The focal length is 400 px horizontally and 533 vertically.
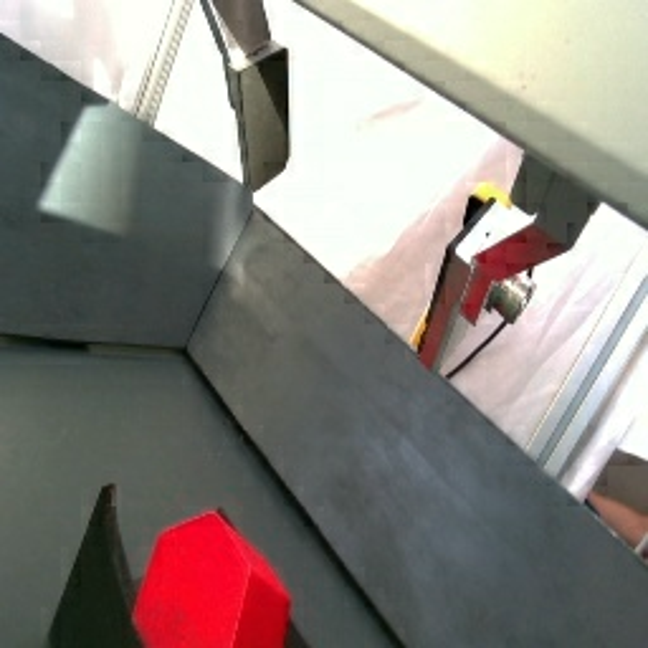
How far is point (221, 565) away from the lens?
0.166 m

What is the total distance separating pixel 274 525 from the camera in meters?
0.364

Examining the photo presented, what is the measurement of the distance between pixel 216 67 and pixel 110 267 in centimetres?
57.3

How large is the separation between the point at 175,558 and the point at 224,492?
19.3 cm

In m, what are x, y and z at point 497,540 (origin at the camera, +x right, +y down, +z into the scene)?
(0.172, 0.152, 0.373)

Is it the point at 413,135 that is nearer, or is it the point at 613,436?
the point at 613,436

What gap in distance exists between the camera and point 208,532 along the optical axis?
0.172 metres

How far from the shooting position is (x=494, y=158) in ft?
1.799

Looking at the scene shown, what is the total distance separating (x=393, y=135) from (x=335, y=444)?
1.310 feet

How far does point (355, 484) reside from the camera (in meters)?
0.400

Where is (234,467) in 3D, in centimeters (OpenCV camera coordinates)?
(-8.1, 10.4, 39.2)

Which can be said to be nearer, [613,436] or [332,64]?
[613,436]

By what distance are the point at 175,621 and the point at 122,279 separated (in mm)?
330

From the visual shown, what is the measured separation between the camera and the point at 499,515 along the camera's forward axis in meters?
0.385

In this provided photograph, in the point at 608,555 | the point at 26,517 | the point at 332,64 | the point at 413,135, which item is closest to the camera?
the point at 26,517

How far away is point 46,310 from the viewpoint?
35.8 centimetres

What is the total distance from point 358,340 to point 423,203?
21.2 cm

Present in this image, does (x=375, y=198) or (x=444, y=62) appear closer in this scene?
(x=444, y=62)

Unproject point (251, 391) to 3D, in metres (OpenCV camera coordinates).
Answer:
(-0.074, 0.055, 0.456)

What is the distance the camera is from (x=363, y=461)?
1.351 ft

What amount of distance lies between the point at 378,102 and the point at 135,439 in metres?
0.537

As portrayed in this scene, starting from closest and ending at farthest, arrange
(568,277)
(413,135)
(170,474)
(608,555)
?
(170,474) → (608,555) → (568,277) → (413,135)

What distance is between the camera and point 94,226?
403 millimetres
